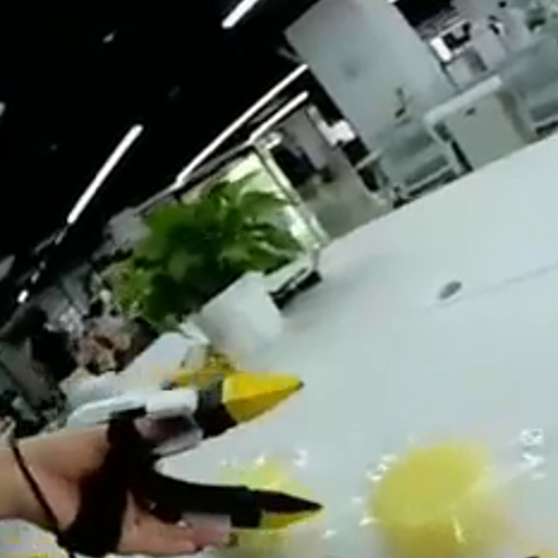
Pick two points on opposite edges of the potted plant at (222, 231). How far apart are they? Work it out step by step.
Real span ≈ 26.5 cm
Edge pixels: (191, 318), (240, 184)
Apparent span = √((240 − 191)² + (318 − 184)²) = 143 px
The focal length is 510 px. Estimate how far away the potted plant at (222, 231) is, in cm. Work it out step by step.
Depth = focal length × real span ÷ apparent span = 510 × 26.5 ÷ 143 = 94.5 cm
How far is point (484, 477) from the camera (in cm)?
26.2
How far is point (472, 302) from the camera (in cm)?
54.0
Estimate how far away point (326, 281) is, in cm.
105.5
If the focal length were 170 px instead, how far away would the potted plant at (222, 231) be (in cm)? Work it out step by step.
Depth = focal length × real span ÷ apparent span = 170 × 26.5 ÷ 143 = 31.5 cm
